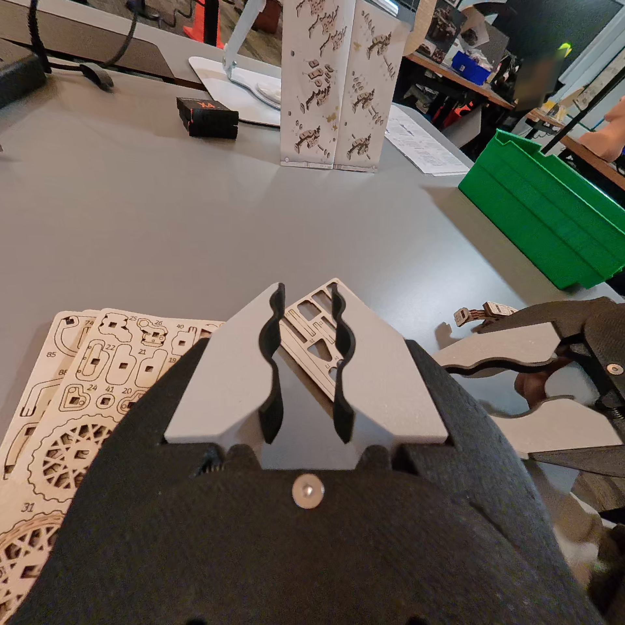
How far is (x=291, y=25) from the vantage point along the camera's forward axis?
0.263m

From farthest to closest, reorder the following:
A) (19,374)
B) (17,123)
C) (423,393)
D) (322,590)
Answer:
1. (17,123)
2. (19,374)
3. (423,393)
4. (322,590)

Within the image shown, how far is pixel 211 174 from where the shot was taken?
0.266m

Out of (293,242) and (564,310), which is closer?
(564,310)

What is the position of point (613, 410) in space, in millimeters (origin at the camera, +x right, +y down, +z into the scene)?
(162, 53, 141)

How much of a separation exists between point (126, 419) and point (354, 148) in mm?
418

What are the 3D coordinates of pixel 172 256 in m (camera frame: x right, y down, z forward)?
(-0.105, -0.042, 0.196)

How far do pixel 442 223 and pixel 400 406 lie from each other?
41.6 centimetres

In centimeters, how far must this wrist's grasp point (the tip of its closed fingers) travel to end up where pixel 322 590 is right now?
12.6

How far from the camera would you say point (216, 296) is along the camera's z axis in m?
0.192

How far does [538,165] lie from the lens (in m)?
0.413

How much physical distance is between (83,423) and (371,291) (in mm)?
226

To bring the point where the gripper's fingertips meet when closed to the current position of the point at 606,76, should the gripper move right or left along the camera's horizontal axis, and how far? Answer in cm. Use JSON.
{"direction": "right", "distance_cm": 104.1}

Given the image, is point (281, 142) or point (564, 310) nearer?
point (564, 310)

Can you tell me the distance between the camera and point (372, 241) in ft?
1.015

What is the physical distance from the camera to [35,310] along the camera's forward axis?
0.476 ft

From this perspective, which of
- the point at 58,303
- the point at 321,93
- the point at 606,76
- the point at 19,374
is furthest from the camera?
the point at 606,76

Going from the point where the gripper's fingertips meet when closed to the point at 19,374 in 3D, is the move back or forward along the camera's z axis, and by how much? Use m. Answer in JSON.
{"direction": "back", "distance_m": 0.025}

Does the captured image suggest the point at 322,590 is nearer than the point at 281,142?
Yes

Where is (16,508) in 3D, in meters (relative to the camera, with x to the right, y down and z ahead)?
(-0.111, 0.074, 0.098)

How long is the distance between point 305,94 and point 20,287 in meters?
0.325

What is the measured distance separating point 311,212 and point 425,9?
13.41 inches

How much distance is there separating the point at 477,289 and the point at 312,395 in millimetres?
279

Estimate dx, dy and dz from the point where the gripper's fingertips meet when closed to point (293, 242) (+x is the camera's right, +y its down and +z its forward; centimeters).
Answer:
(-1.9, -5.4, 10.3)

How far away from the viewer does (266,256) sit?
233mm

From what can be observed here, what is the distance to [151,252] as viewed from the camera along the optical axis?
0.629 feet

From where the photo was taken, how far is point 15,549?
9.5cm
